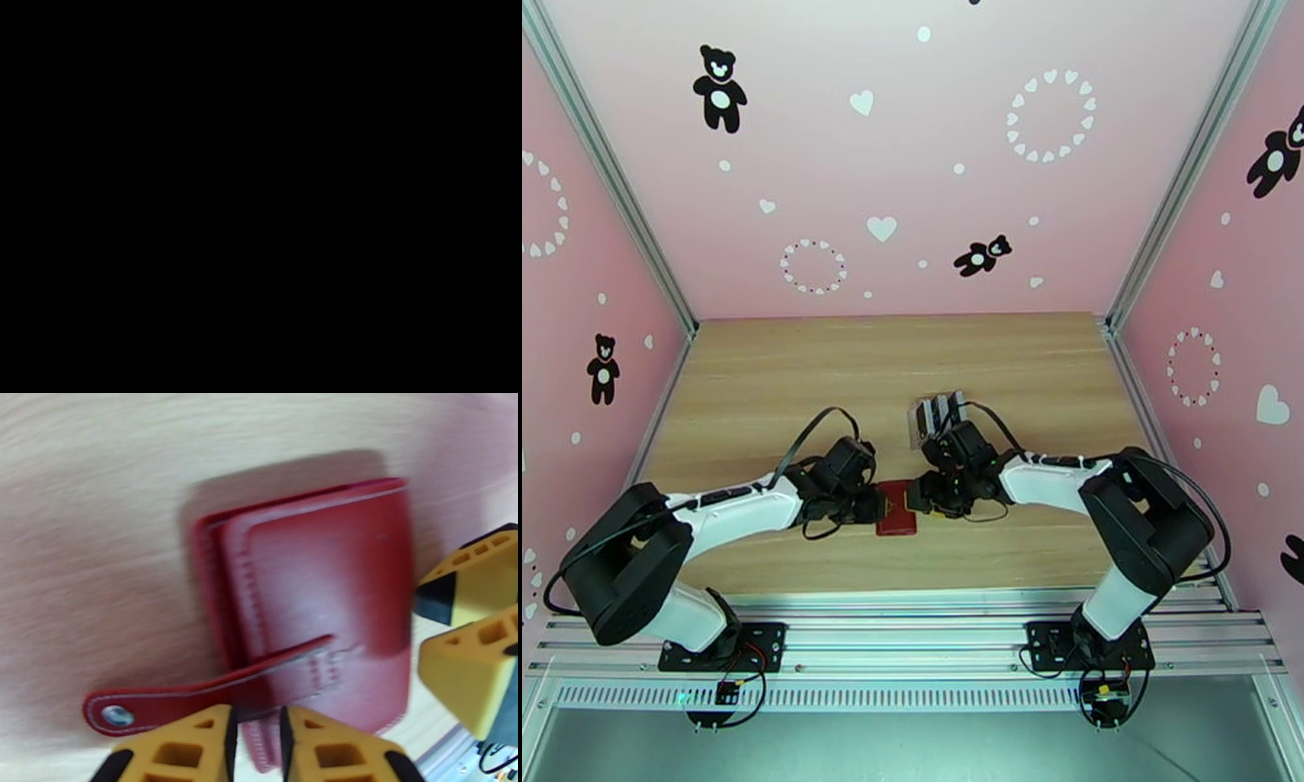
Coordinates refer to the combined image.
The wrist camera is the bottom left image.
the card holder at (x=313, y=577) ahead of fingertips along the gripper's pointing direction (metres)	0.022
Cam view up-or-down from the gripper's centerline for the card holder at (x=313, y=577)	up
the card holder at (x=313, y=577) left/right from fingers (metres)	0.015 to the right
